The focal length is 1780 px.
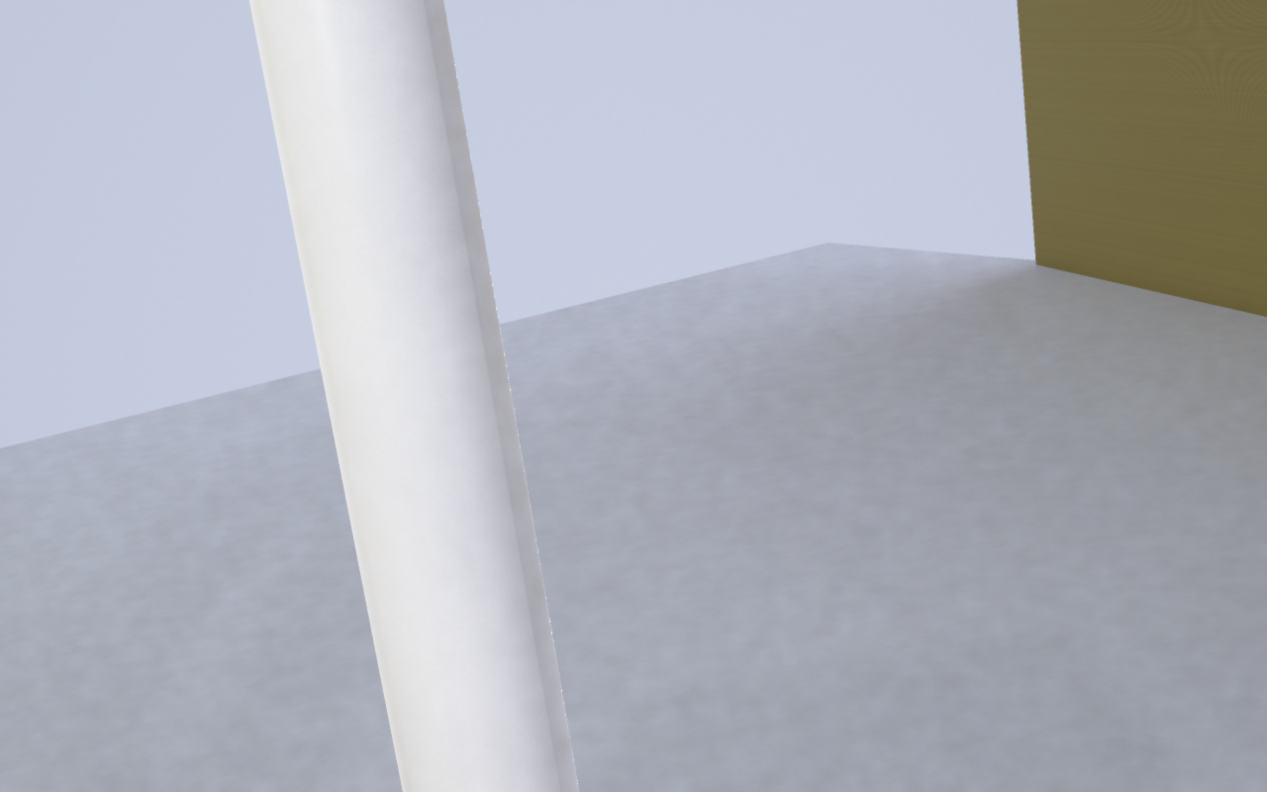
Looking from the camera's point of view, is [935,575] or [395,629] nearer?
[395,629]

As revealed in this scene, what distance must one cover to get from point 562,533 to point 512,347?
1.994m

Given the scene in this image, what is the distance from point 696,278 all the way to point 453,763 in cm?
607.5

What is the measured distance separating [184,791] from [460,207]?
249.8 cm

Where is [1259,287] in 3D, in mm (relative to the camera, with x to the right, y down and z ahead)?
(1689, -292, 4793)

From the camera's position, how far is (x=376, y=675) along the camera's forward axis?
306.6 centimetres

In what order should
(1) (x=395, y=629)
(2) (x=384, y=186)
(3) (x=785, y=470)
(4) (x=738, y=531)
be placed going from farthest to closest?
(3) (x=785, y=470), (4) (x=738, y=531), (1) (x=395, y=629), (2) (x=384, y=186)

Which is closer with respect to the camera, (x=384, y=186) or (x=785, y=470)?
(x=384, y=186)

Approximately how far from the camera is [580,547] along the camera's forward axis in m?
3.605

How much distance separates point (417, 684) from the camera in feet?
1.289

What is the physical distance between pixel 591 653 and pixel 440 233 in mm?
2709

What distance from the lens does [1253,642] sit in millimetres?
2746

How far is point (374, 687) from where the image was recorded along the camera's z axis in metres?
3.015

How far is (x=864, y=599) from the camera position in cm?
312.8

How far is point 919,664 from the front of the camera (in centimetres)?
282.1

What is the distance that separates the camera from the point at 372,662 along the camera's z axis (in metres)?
3.128

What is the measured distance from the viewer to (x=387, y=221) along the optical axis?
0.368m

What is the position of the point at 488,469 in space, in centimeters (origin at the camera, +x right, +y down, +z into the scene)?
(-3.1, 1.6, 38.6)

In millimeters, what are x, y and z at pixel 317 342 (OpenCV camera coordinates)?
(-69, -12, 387)

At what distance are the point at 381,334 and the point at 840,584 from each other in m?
2.895

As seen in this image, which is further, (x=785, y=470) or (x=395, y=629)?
(x=785, y=470)

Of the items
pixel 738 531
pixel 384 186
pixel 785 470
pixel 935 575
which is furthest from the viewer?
pixel 785 470

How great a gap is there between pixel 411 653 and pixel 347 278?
8.4 cm
